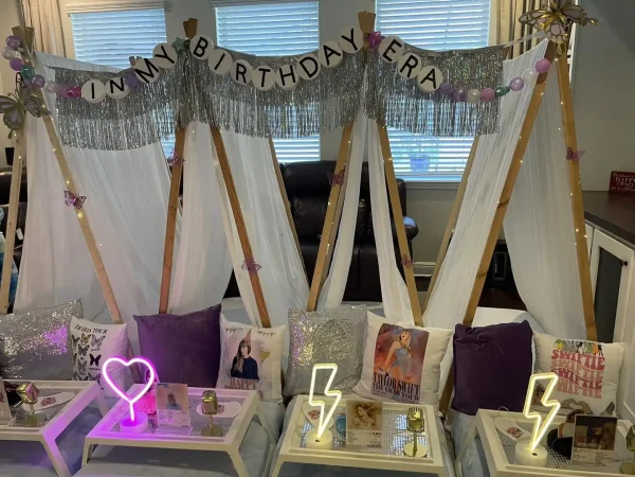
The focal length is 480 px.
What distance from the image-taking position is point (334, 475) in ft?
5.56

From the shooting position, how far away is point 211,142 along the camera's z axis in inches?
86.0

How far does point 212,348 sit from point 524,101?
168cm

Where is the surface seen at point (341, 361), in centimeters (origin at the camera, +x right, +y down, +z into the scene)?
(10, 53, 210)

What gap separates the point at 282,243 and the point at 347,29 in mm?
1113

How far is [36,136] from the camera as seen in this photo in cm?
228

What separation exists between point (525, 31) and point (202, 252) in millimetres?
3111

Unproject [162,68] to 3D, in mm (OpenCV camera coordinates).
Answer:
(-626, -686, 1954)

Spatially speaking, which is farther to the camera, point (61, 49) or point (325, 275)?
point (61, 49)

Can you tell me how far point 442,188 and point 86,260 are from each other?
297cm

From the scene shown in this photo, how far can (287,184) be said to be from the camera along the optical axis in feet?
13.4

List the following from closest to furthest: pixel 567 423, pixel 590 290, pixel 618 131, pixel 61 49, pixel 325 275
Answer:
pixel 567 423 < pixel 590 290 < pixel 325 275 < pixel 618 131 < pixel 61 49

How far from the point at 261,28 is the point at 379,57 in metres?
2.79

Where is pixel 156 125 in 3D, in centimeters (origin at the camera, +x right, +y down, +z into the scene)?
(-69, -48, 207)

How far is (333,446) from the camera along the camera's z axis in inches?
64.1

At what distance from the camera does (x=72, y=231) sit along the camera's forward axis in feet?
8.21

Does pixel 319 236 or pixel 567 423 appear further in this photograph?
pixel 319 236

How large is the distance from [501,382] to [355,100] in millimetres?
1255

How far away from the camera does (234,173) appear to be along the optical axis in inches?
88.0

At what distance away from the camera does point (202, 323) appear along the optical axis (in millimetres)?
2186

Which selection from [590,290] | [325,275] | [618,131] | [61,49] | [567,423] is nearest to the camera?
[567,423]

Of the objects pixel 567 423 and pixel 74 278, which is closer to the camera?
pixel 567 423

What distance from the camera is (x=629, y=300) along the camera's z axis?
1951mm
